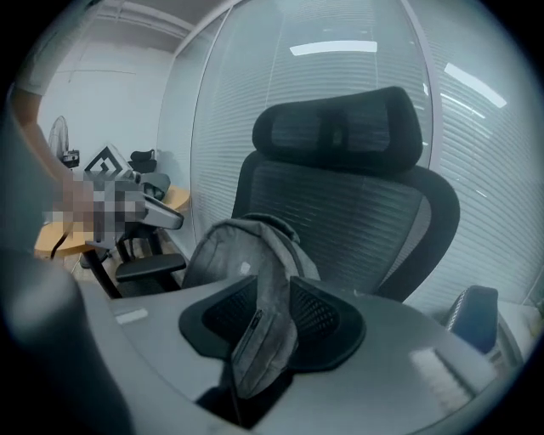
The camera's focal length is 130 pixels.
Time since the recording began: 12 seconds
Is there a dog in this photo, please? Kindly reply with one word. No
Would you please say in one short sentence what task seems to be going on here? The gripper seems to be handling a grey backpack on an office chair.
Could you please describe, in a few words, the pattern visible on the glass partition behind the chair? Thin horizontal stripes
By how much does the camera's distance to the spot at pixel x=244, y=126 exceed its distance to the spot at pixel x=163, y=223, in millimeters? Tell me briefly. The gap is 283 millimeters.
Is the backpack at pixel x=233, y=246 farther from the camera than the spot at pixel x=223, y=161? No
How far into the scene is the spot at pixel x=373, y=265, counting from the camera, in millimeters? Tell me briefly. That's 250 millimeters.
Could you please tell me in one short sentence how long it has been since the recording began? It has been 12 seconds since the recording began.
